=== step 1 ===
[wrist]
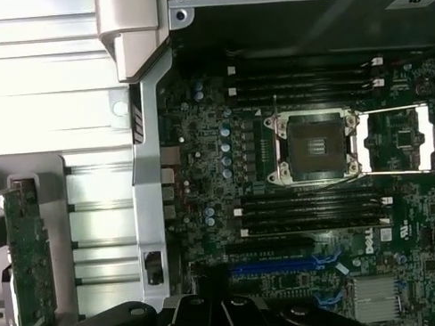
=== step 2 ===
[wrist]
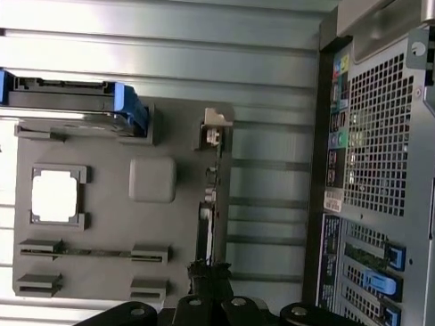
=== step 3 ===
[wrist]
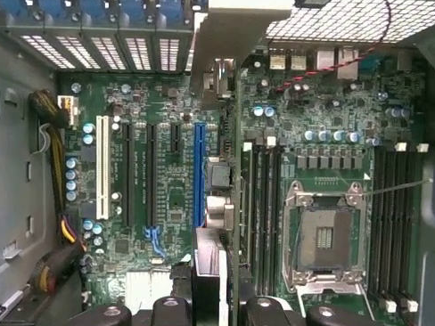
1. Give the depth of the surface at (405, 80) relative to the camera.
About 33.3 centimetres.
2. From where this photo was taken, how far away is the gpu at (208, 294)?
About 12.0 centimetres.
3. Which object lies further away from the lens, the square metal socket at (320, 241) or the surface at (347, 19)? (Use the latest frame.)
The square metal socket at (320, 241).
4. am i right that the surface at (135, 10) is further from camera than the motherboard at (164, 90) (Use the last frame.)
Nope.
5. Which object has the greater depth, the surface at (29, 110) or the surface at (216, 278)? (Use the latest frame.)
The surface at (29, 110).
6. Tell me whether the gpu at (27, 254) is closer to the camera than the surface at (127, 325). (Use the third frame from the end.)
Nope.
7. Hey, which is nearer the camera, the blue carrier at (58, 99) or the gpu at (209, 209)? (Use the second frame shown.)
The blue carrier.
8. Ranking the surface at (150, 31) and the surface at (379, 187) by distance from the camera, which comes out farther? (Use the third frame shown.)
The surface at (379, 187).
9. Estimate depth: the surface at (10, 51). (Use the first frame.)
About 35.3 centimetres.
